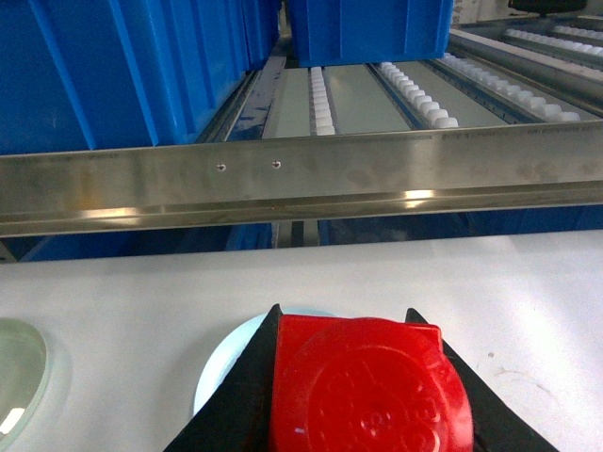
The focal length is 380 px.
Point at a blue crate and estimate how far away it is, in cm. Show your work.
Location: (335, 32)
Edges: (292, 33), (448, 33)
Span in pixels = 448 − 292 = 156 px
Real span ≈ 31.8 cm
Distance = focal length × real span / span in pixels = 380 × 31.8 / 156 = 77.5 cm
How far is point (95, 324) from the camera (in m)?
0.430
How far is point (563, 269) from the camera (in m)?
0.461
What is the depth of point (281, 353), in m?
0.073
